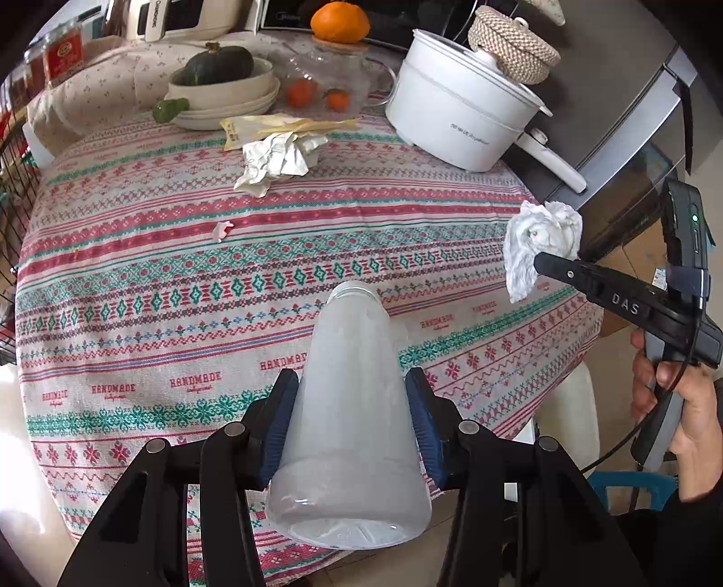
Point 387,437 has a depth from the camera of eight centimetres.
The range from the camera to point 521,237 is twenty centimetres.
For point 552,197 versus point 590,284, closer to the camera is point 590,284.
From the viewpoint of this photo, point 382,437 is eight centimetres away.
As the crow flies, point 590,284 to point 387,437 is sixteen centimetres.
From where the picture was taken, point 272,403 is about nine centimetres away.
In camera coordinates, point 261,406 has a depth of nine centimetres.
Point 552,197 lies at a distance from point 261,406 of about sixty-seven centimetres.
